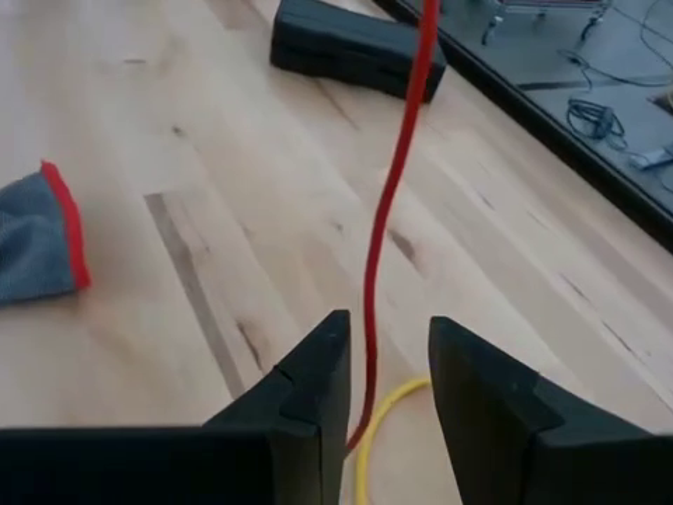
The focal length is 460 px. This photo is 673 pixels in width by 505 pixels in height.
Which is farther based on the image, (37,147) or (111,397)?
(37,147)

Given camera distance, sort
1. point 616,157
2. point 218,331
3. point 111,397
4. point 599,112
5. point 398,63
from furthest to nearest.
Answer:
1. point 599,112
2. point 616,157
3. point 398,63
4. point 218,331
5. point 111,397

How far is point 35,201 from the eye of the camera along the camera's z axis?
22.3cm

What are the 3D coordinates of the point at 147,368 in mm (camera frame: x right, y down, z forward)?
(-83, 51, 202)

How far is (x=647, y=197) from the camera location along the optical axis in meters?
0.373

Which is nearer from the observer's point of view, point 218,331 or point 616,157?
point 218,331

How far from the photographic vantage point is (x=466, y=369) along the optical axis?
79mm

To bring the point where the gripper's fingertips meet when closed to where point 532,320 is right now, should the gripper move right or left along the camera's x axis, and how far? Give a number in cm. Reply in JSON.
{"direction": "right", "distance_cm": 10.6}

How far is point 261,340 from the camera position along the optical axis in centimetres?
22.4

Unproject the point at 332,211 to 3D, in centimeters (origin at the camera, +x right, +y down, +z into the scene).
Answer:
(-0.2, -2.7, 29.7)

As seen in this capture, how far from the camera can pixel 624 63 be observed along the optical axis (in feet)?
10.126

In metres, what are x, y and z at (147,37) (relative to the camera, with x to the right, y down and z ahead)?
(-0.161, -0.185, 0.391)

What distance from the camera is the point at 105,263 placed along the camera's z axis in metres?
0.233

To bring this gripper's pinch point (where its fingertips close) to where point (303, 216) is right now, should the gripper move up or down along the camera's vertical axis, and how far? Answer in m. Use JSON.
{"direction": "up", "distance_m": 0.042}

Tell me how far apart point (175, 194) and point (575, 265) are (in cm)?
27.5

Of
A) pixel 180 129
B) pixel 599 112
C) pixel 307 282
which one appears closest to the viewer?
pixel 307 282

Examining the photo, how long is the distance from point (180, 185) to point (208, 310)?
0.307ft

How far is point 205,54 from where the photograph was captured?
0.394 metres

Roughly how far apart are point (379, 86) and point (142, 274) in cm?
28.0

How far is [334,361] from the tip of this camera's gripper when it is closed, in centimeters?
3.4

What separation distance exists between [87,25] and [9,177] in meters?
0.194

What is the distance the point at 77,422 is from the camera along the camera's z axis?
0.181 metres

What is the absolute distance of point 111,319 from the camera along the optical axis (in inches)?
8.41

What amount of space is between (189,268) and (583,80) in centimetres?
311.4

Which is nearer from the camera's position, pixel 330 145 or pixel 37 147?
pixel 37 147

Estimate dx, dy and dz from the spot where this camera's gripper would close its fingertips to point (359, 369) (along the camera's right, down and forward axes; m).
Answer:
(-0.002, 0.039, 0.116)

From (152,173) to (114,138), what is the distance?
41mm
